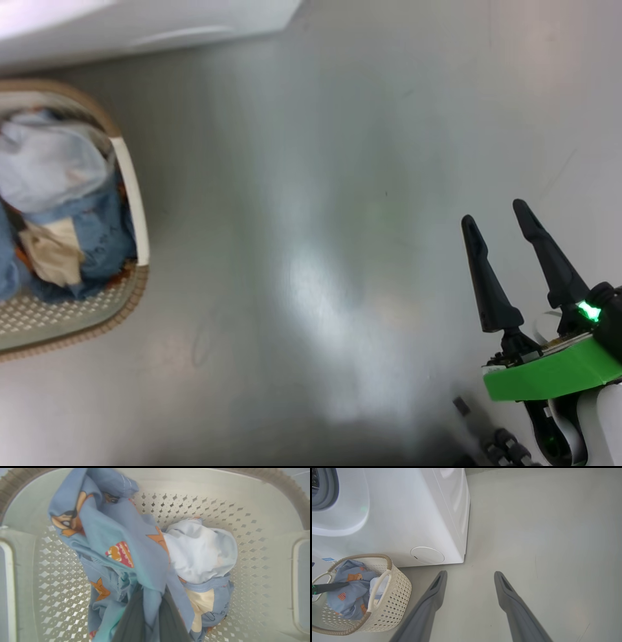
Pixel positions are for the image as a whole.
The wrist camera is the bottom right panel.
The picture puts the basket at pixel <392, 603> at a depth of 319 mm.
Measured from the camera, the white washing machine at pixel <408, 516> is 256 mm away.
The estimated depth of point <434, 627> from the camera is 340 mm.
The picture puts point <351, 625> at a depth of 333 mm.
